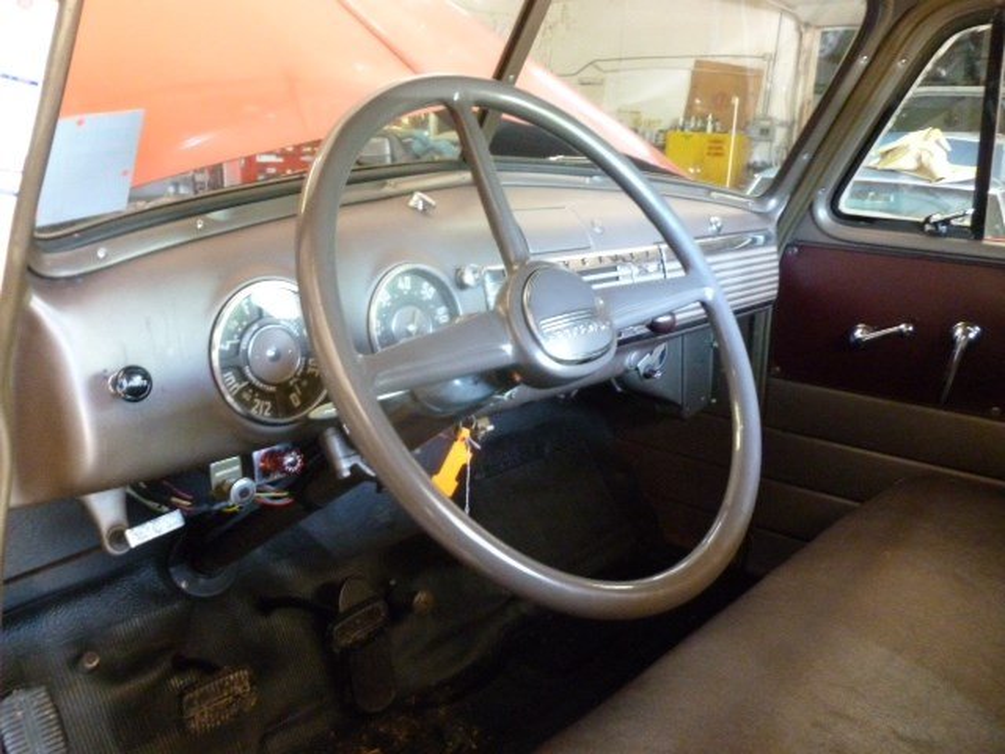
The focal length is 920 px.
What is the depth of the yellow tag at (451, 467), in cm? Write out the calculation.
Edge pixels: (469, 430), (438, 489)
Physical span ≈ 7.7 cm
Span in the image = sqrt((469 - 438)^2 + (489 - 430)^2) = 67 px
Distance from the camera = focal length * physical span / span in the image = 920 * 7.7 / 67 = 105.7 cm
